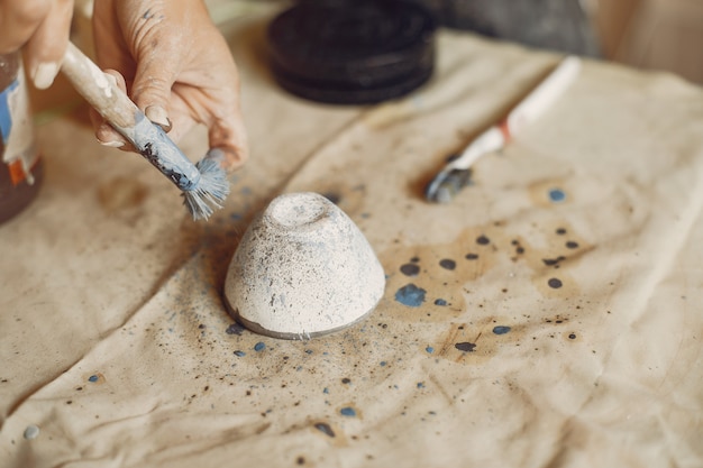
Q1. I'd like the distance from the camera to the paintbrush ferrule at x=162, y=152.
A1. 0.57 m

Q2. Calculate the distance from the spot at x=532, y=311 to the speckled clay bowl at x=302, y=271.
A2. 0.13 m

Q3. Report the depth value at the small brush head at x=207, y=190.
A3. 0.60 m

Q4. How far does the speckled clay bowl at x=302, y=271 lie from the point of view of this shot?
A4. 0.57 m

Q5. Along the viewing direction, how far away is the paintbrush at x=148, y=137?
A5. 0.56 m

Q6. What is the distance between the camera and the spot at x=532, y=311?
A6. 0.60 m

Q7. Camera distance of the spot at x=225, y=246?
A7. 0.65 m

